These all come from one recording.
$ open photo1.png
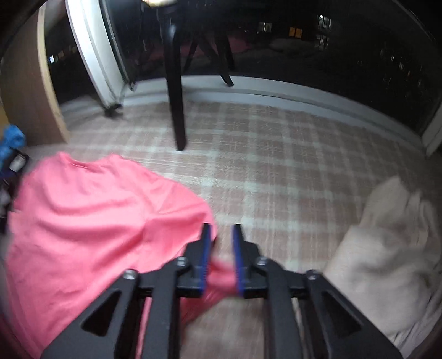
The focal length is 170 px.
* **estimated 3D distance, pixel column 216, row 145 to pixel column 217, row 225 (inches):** 4
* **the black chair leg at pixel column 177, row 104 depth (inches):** 7
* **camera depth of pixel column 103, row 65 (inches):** 9
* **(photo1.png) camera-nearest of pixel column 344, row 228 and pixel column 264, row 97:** pixel column 344, row 228
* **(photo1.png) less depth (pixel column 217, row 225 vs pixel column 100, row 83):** pixel column 217, row 225
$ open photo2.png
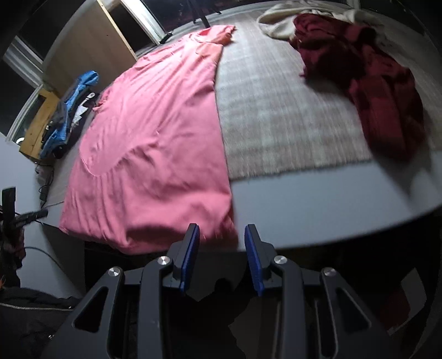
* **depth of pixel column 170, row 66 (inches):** 12
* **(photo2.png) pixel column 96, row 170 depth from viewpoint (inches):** 10
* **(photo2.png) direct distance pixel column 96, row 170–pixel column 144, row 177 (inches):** 6
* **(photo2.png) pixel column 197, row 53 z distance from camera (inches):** 11
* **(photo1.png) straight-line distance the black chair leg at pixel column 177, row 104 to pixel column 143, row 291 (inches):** 8
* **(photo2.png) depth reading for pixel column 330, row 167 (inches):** 5
